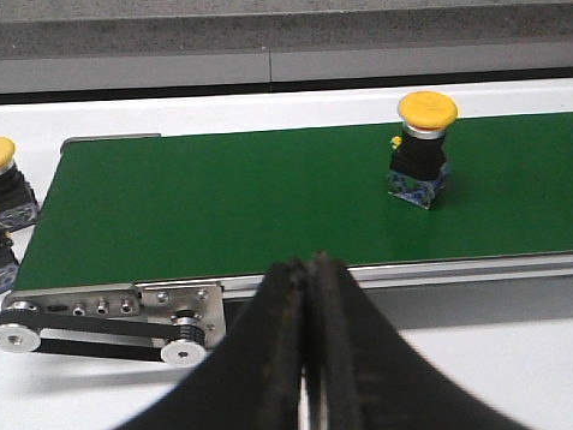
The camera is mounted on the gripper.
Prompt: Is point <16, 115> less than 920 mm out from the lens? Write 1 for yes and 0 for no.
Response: 1

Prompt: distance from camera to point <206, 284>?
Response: 374 mm

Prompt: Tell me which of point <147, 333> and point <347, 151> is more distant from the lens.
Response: point <347, 151>

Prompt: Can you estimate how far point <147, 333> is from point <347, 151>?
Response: 200 mm

